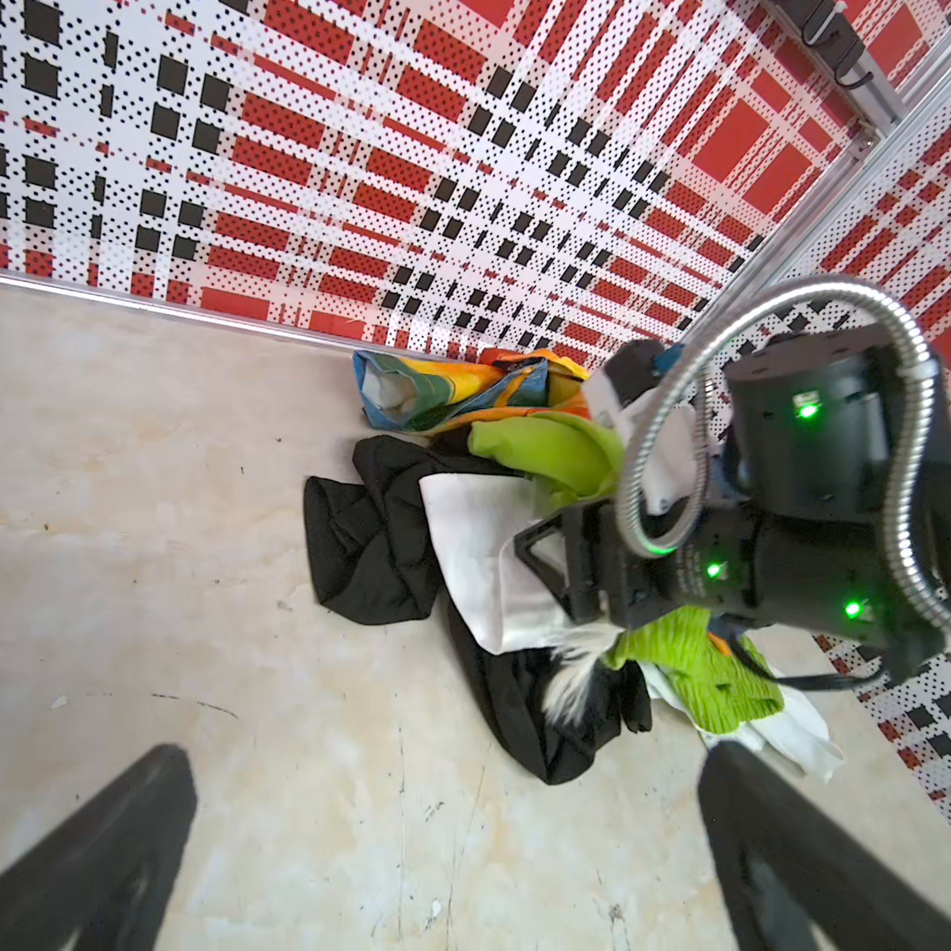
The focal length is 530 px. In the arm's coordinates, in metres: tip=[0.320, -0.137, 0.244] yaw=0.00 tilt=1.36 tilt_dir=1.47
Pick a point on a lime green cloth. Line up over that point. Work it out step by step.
Lime green cloth: at (728, 698)
Spot straight below the gripper: below the image
Offset right in the image: about 0.348 m
Offset up in the image: about 0.180 m
Image right, in the arm's axes = (cos(yaw), sin(yaw)) = (cos(0.00), sin(0.00)) = (1.000, 0.000)
Image up, in the arm's axes = (-sin(yaw), cos(yaw)) = (0.000, 1.000)
Move = offset right * image right + offset up * image up = 0.348 * (1.000, 0.000) + 0.180 * (0.000, 1.000) = (0.348, 0.180) m
Goal = tip + move = (0.320, -0.137) + (0.348, 0.180) = (0.668, 0.043) m
Length of the move = sqrt(0.348^2 + 0.180^2) = 0.392 m
Lined up before the move (within 0.02 m)? 0.392 >= 0.02, so no
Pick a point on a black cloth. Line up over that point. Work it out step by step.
Black cloth: at (374, 569)
Spot straight below the gripper: below the image
Offset right in the image: about 0.048 m
Offset up in the image: about 0.222 m
Image right, in the arm's axes = (cos(yaw), sin(yaw)) = (cos(0.00), sin(0.00)) = (1.000, 0.000)
Image up, in the arm's axes = (-sin(yaw), cos(yaw)) = (0.000, 1.000)
Move = offset right * image right + offset up * image up = 0.048 * (1.000, 0.000) + 0.222 * (0.000, 1.000) = (0.048, 0.222) m
Goal = tip + move = (0.320, -0.137) + (0.048, 0.222) = (0.368, 0.085) m
Length of the move = sqrt(0.048^2 + 0.222^2) = 0.227 m
Lined up before the move (within 0.02 m)? 0.227 >= 0.02, so no
